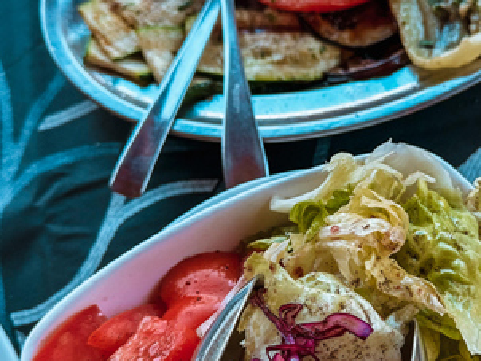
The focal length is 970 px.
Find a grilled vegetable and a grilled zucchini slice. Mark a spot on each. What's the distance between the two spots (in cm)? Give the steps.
Grilled vegetable: pixel (273, 48), depth ≈ 61.3 cm
Grilled zucchini slice: pixel (117, 65), depth ≈ 60.3 cm
Gap across the image ≈ 9.7 cm
Depth gap = 61.3 − 60.3 = 1.0 cm
Total distance = √(gap across the image² + depth gap²) = √(9.7² + 1.0²) = 9.8 cm
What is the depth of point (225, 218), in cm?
53.6
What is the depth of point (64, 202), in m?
0.62
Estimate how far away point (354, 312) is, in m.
0.48
